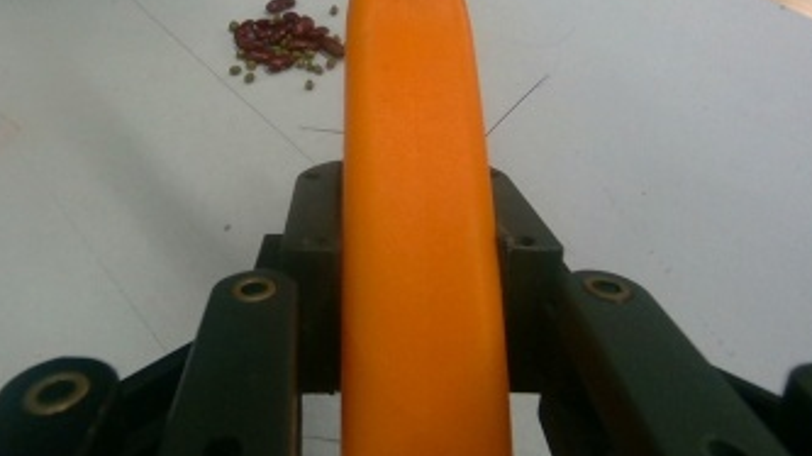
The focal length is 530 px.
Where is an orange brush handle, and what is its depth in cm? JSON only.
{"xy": [425, 384], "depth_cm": 6.8}
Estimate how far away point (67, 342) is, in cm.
18.2
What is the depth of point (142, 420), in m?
0.064
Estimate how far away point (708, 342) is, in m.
0.197
